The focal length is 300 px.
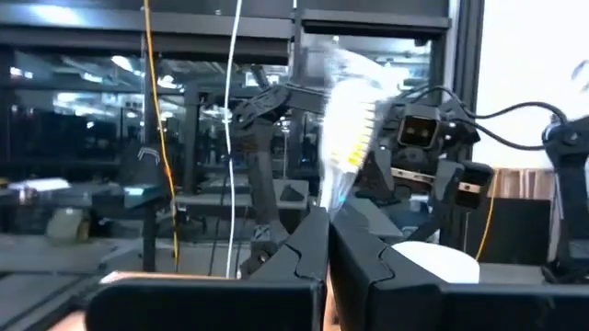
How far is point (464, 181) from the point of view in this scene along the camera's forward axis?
39.5cm

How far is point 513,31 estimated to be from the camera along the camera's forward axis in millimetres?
2067

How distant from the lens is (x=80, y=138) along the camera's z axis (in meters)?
3.25

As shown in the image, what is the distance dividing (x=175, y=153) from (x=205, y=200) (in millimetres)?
2156

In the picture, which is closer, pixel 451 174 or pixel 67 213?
pixel 451 174

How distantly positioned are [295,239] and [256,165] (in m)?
0.50

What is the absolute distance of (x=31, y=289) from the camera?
7.518 feet

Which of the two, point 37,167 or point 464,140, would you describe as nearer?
point 464,140

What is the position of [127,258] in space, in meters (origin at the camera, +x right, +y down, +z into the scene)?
(-1.658, 0.882, 2.884)

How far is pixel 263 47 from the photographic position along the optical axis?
269.7 cm

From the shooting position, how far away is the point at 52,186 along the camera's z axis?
209.5cm

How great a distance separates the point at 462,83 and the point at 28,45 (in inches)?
159.54

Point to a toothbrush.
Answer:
(350, 129)

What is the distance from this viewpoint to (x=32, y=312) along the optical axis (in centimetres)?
200.8

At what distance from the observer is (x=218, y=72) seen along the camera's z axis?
3226 millimetres

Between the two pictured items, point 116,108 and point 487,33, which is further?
point 116,108

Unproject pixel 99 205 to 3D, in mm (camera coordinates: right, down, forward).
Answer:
(-1239, 232, 1853)

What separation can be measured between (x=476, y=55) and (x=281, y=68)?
1.64 metres
